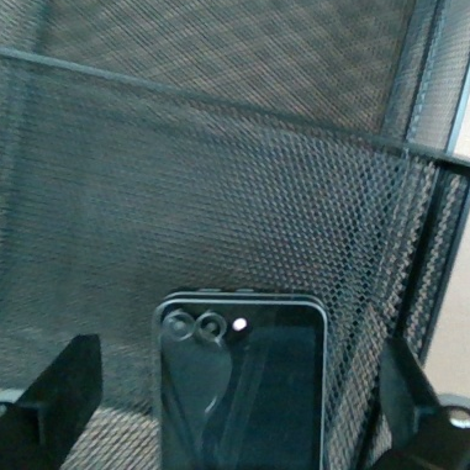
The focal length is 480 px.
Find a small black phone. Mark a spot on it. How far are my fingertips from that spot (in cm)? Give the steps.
Where the fingertips would meet: at (245, 349), depth ≈ 16.4 cm
Small black phone: at (239, 379), depth ≈ 19.9 cm
Forward = object depth - fingertip depth = 19.9 - 16.4 = 3.5 cm
Right of the fingertips ≈ -0.5 cm
Down from the fingertips ≈ 2.6 cm
Straight-line distance = √(forward² + right² + down²) = √(3.5² + (-0.5)² + 2.6²) = 4.4 cm
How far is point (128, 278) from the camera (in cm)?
33.6
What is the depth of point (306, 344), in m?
0.199
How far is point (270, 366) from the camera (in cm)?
19.9
